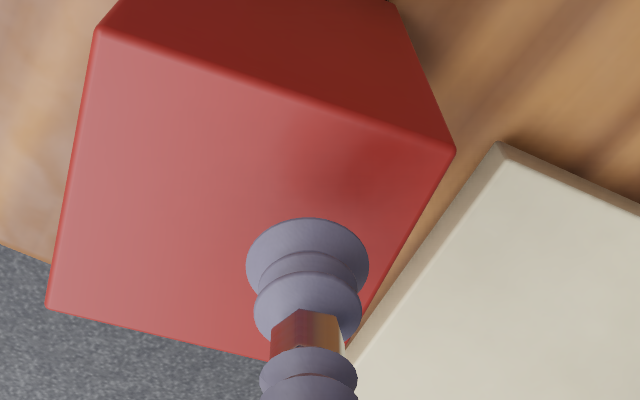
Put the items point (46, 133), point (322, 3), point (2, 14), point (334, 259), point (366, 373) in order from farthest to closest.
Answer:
point (366, 373), point (46, 133), point (2, 14), point (322, 3), point (334, 259)

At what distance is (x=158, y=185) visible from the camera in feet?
0.452

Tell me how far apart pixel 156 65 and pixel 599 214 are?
20.7cm

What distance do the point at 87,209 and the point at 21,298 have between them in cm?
132.7

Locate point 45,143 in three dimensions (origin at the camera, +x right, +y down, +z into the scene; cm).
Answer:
(-11.4, -2.3, 25.5)

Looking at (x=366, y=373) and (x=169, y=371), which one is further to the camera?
(x=169, y=371)

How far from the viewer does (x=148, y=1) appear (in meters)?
0.137

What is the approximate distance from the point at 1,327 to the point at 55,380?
0.194 metres

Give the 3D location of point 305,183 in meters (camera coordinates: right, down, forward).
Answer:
(-0.003, -0.004, 0.139)

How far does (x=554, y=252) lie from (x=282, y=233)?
0.623 feet

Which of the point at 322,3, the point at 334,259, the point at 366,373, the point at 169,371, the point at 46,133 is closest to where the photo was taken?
the point at 334,259

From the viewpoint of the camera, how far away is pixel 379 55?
168 millimetres

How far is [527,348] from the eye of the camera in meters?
0.304

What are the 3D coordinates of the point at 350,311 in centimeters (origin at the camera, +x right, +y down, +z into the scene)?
(0.6, 2.0, 11.1)

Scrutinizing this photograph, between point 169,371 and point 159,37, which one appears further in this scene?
point 169,371

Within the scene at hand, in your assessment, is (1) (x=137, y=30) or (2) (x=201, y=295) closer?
(1) (x=137, y=30)

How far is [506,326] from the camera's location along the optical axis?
0.969 ft

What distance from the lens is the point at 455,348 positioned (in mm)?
303

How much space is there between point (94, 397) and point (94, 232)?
1518mm

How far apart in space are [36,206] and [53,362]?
4.298 feet

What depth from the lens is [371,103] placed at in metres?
0.137

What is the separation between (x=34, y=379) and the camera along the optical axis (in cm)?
145.7

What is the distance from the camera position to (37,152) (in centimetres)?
25.7
